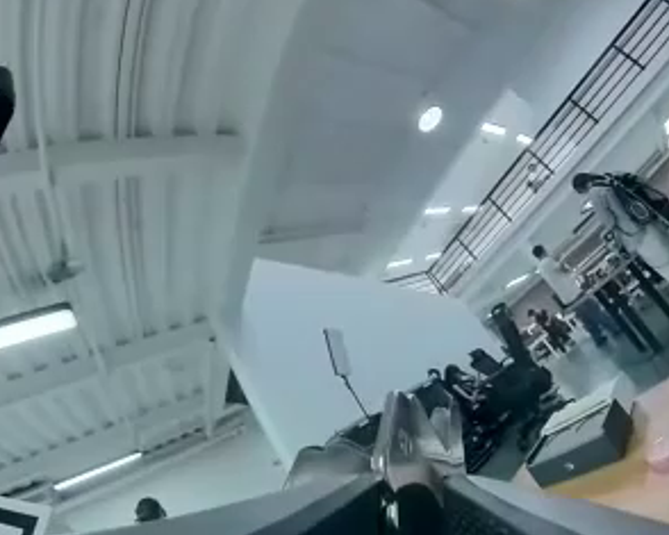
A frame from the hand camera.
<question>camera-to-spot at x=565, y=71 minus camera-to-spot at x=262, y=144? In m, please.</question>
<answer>2.90</answer>
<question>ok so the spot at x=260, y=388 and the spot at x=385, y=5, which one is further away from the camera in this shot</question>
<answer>spot at x=385, y=5</answer>
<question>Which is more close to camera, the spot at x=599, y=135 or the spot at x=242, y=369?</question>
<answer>spot at x=242, y=369</answer>
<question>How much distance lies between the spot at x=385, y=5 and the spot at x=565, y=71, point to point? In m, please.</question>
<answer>3.28</answer>
